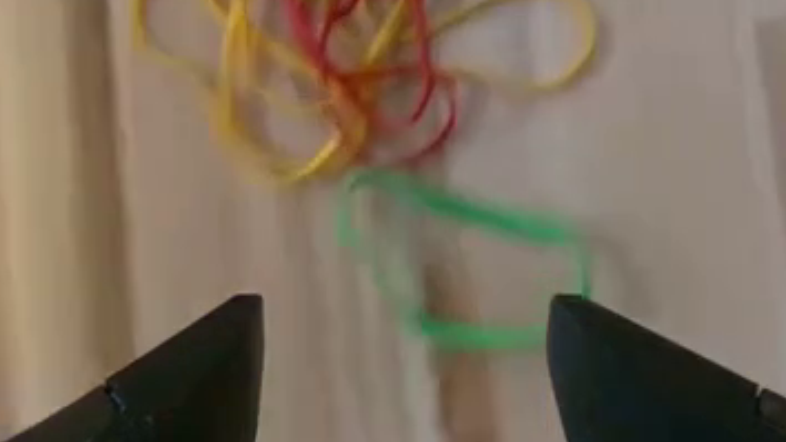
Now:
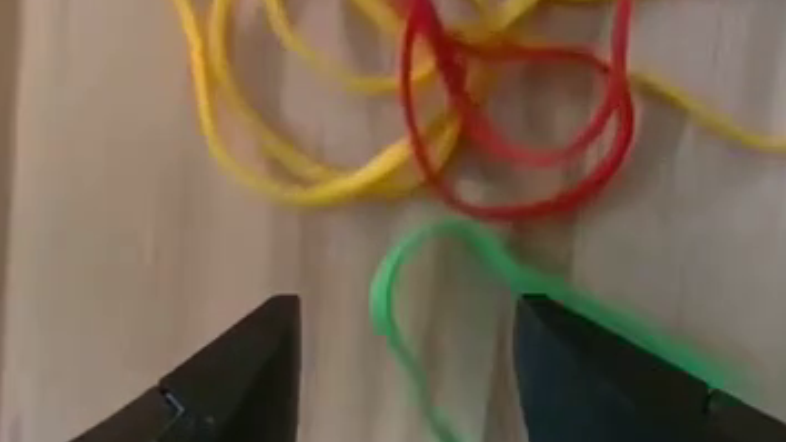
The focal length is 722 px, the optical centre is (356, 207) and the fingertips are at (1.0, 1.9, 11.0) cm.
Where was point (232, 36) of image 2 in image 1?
[235, 106]
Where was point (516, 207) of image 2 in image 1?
[409, 156]
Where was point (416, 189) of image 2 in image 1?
[349, 162]
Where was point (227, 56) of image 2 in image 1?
[234, 118]
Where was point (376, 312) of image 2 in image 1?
[344, 235]
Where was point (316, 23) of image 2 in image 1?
[277, 85]
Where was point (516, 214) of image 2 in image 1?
[407, 159]
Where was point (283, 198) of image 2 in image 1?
[278, 184]
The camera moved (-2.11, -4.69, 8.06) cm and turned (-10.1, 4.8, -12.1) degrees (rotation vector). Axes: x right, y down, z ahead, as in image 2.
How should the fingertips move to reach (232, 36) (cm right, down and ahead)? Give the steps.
Same point in image 1: (235, 106)
Lens distortion: small
Corrected for the turn = (235, 106) rotated by (10.1, -4.8, 12.1) degrees = (205, -62)
Shift in y = -62 − 36 = -98 px
Pixels from centre = -62 − 207 = -269 px
Depth = (focal length × move down − pixels from centre × move ahead) / shift = (722 × (-4.69) − (-269) × 8.06) / (-98) = (-3386.18 − (-2168.14)) / (-98) = -1218.04 / (-98) = 12.4 cm
Right of the camera = (x − centre x) × depth / focal length = (232 − 356) × 12.4 / 722 = -2.1 cm
Down from the camera = (y − centre y) × depth / focal length = (36 − 207) × 12.4 / 722 = -2.9 cm
From the fingertips = (right, down, depth) − fingertips = (-2.1, -2.9, 12.4) − (1.0, 1.9, 11.0) = (-3.1, -4.8, 1.4) cm
Would closing now pinch that exact spot? no
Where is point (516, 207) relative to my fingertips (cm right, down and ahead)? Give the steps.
Same point in image 1: (409, 156)
Lens distortion: small
Corrected for the turn = (409, 156) rotated by (10.1, -4.8, 12.1) degrees = (373, 33)
Shift in y = 33 − 207 = -174 px
Pixels from centre = 33 − 207 = -174 px
Depth = (focal length × move down − pixels from centre × move ahead) / shift = (722 × (-4.69) − (-174) × 8.06) / (-174) = (-3386.18 − (-1402.44)) / (-174) = -1983.74 / (-174) = 11.4 cm
Right of the camera = (x − centre x) × depth / focal length = (516 − 356) × 11.4 / 722 = 2.5 cm
Down from the camera = (y − centre y) × depth / focal length = (207 − 207) × 11.4 / 722 = 0.0 cm
From the fingertips = (right, down, depth) − fingertips = (2.5, 0.0, 11.4) − (1.0, 1.9, 11.0) = (1.5, -1.9, 0.4) cm
Would closing now pinch that exact spot? maybe
